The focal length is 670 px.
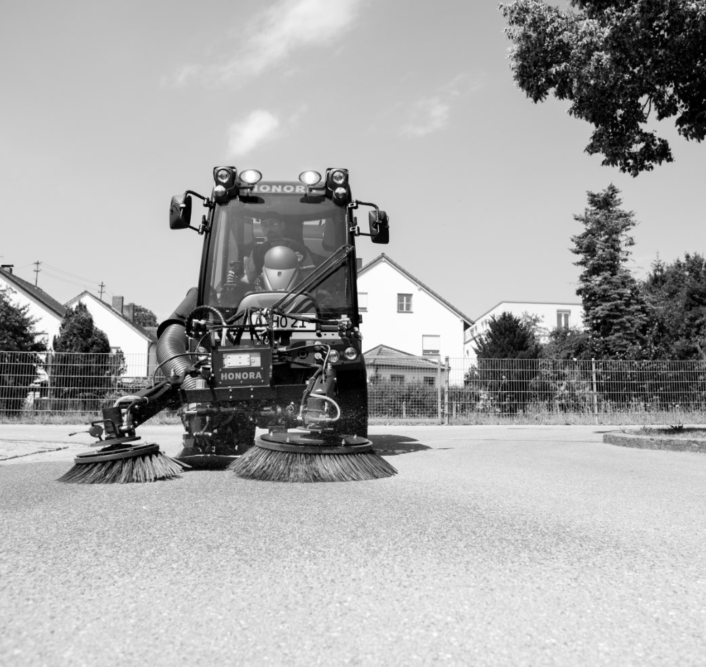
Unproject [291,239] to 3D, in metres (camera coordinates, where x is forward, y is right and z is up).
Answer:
(6.84, -0.62, 0.96)

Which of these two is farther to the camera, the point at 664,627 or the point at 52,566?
the point at 52,566

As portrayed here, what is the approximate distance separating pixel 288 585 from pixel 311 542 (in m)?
0.64

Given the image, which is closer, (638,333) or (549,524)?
(549,524)

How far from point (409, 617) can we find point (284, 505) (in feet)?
6.11

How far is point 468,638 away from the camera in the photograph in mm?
1848

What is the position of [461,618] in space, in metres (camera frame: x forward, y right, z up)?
(2.00, 0.32, -0.85)

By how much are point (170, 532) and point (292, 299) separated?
11.4 feet

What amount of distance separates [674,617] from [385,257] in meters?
41.3

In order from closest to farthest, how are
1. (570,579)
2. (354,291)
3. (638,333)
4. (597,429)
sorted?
(570,579), (354,291), (597,429), (638,333)

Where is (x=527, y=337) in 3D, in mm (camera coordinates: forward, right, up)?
(21922, 5689, -144)

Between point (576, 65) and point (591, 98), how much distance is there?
0.59 m

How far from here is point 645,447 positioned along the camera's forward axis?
9.09 m

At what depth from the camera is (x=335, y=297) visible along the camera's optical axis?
667cm

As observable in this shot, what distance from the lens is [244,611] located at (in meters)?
2.03

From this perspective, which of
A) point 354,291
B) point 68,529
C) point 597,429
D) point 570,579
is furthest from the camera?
point 597,429

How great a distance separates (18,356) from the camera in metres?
16.0

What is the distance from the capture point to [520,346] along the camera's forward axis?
21.3 m

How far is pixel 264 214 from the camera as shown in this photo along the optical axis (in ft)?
22.8

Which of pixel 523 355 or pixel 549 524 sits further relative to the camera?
pixel 523 355

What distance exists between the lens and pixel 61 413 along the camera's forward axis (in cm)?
1573

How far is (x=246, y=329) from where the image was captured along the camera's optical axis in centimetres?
587

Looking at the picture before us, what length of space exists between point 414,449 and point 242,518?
5.16 meters
